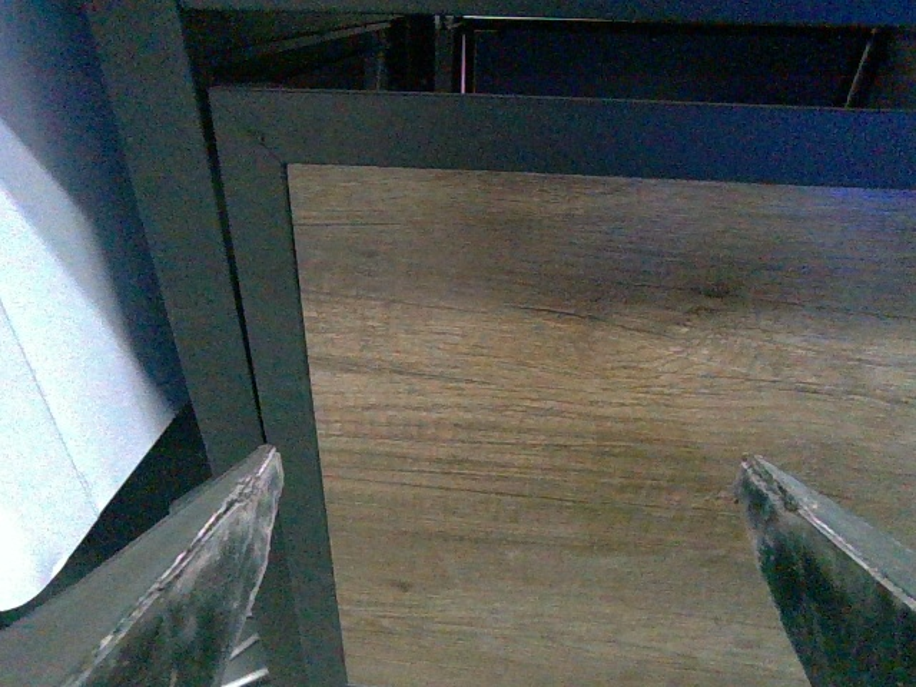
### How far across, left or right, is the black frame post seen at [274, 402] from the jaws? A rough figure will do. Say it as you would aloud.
Left by ninety-four millimetres.

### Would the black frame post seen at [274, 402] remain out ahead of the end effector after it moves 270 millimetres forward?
Nope.

